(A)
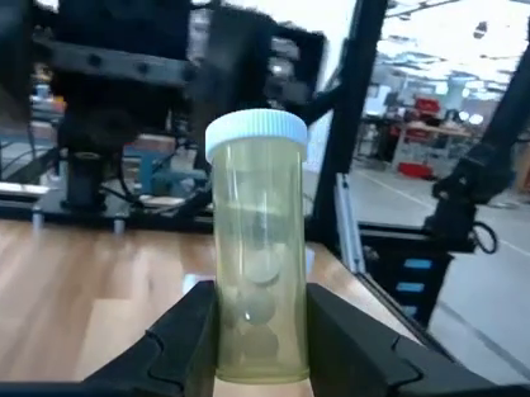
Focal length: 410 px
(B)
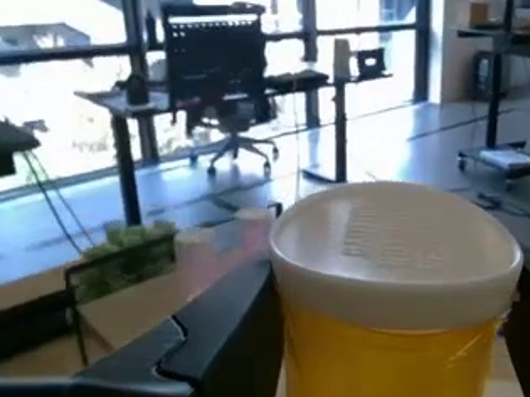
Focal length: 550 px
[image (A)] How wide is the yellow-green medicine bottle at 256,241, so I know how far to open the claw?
21 millimeters
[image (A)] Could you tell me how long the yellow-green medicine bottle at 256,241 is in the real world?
62 millimeters
